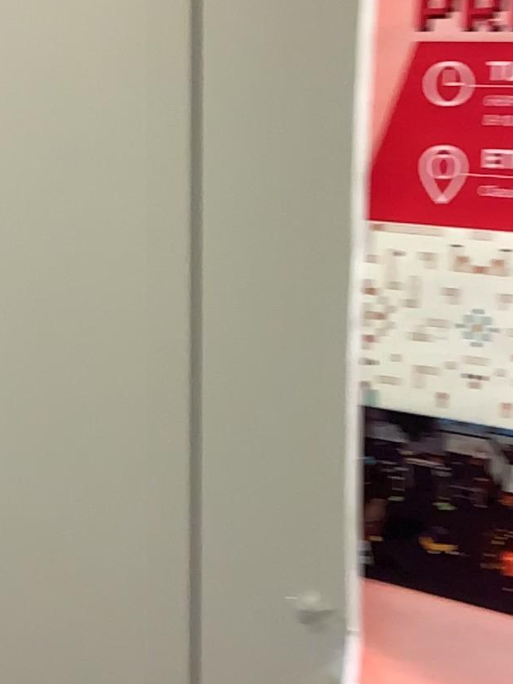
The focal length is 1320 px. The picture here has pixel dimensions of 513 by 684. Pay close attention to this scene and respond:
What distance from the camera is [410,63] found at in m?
0.55

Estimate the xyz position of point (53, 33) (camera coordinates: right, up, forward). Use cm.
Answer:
(-10, 15, 64)

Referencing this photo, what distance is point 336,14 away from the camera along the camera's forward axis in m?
0.57

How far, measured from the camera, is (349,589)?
2.07ft

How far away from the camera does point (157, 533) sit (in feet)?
2.22

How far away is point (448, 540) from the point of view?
1.95ft

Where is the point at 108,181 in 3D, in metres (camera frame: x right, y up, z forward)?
(-0.07, 0.08, 0.65)

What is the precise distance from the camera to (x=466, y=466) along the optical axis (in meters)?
0.58

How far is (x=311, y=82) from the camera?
58 cm

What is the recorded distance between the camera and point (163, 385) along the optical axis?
65 cm

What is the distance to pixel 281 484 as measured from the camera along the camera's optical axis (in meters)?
0.64
